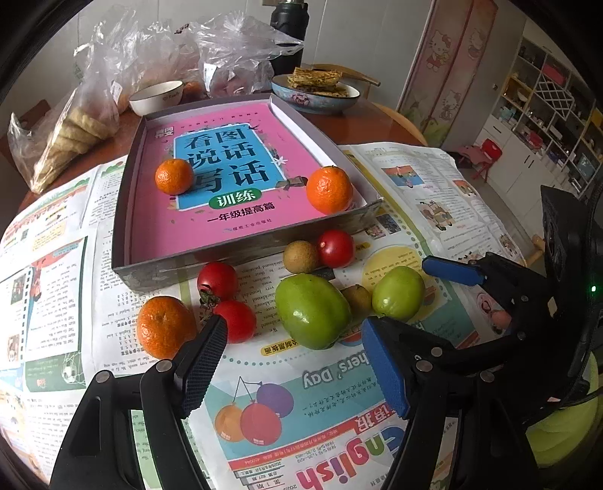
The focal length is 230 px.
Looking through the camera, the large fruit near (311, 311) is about 0.13 m away.
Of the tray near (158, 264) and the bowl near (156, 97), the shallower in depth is the tray.
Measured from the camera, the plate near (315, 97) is 0.33 m away.
